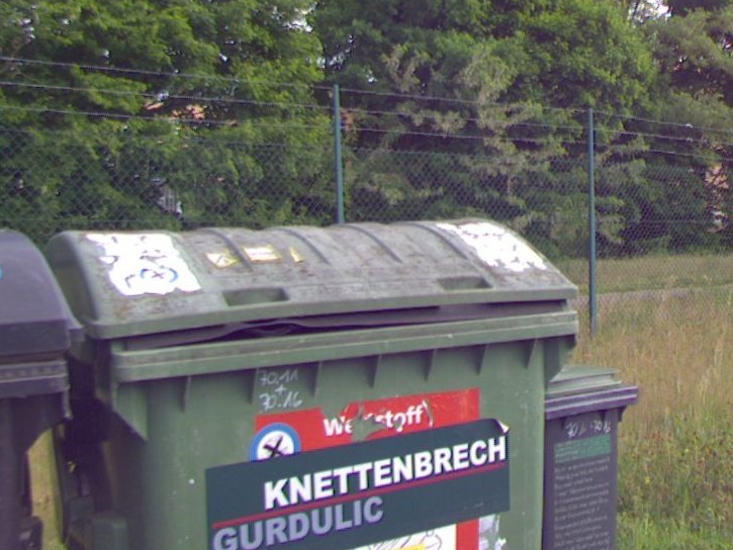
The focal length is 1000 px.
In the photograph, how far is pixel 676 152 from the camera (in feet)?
94.7

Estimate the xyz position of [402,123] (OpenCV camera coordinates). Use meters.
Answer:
(0.93, -3.53, 24.29)

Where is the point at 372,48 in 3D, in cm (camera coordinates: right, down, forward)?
(18, -537, 2454)

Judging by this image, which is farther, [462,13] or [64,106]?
[462,13]

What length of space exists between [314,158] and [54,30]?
565cm

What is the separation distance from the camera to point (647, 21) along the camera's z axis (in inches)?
1106

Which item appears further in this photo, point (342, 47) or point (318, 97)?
point (318, 97)

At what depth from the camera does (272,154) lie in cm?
2048

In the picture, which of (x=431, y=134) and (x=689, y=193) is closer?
(x=431, y=134)

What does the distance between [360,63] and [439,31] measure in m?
2.19

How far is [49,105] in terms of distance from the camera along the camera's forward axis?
759 inches

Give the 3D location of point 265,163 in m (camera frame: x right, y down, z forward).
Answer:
(-1.97, -2.17, 20.51)

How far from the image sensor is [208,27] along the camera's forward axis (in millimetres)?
20344

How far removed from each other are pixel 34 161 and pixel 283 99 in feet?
16.8

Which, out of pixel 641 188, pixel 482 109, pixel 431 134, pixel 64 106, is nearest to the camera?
pixel 64 106

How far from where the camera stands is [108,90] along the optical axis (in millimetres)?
18663

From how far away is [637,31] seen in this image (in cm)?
2721

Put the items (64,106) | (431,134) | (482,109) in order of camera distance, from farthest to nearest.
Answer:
1. (431,134)
2. (482,109)
3. (64,106)

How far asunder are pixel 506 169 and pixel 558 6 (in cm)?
639

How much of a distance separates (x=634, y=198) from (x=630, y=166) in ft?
5.05

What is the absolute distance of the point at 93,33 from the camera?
19514 millimetres

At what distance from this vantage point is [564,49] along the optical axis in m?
25.8

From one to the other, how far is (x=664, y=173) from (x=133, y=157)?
15.7 m
